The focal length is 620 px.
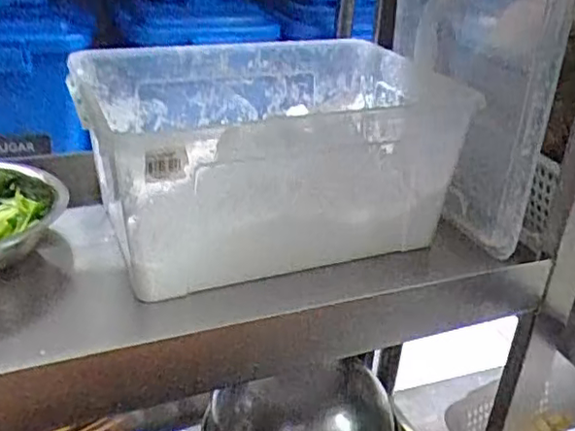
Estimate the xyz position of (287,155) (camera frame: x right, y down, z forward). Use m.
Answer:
(0.000, -0.045, 0.466)

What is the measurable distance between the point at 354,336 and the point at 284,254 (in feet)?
0.349

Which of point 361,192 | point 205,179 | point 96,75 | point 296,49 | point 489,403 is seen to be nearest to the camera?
point 205,179

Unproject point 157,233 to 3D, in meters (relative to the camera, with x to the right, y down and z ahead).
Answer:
(-0.095, 0.013, 0.455)

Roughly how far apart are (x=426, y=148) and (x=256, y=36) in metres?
0.836

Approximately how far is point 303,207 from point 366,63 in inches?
9.10

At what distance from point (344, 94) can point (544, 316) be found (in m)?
0.321

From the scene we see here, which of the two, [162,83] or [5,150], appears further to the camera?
[5,150]

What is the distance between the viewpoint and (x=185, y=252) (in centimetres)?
47.4

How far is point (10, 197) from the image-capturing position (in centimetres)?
55.3

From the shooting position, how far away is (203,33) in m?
1.117

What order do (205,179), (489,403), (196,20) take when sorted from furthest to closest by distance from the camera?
(196,20), (489,403), (205,179)

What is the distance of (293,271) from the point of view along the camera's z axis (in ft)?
1.717

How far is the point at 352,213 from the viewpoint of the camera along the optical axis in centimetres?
52.8

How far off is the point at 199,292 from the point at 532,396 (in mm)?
566

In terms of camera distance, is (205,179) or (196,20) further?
(196,20)

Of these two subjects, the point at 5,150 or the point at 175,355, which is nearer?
the point at 175,355

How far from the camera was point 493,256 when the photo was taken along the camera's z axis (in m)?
0.569

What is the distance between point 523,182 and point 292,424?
329 mm

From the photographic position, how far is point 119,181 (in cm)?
42.7

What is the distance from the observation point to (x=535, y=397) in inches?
33.40

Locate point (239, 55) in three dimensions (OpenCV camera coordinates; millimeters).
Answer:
(-48, -160, 622)

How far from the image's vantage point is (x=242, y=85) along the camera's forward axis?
634 mm
